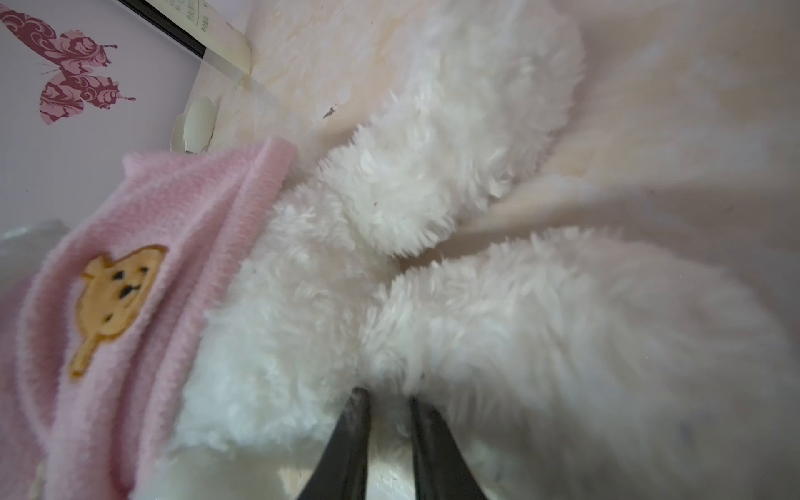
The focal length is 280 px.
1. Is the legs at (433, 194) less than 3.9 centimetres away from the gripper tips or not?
No.
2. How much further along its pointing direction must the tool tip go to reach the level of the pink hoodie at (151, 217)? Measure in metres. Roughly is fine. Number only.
0.07
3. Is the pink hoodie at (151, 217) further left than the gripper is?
Yes.
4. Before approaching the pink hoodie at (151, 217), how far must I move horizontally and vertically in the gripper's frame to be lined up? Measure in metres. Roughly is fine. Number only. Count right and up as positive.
(-0.11, 0.03)
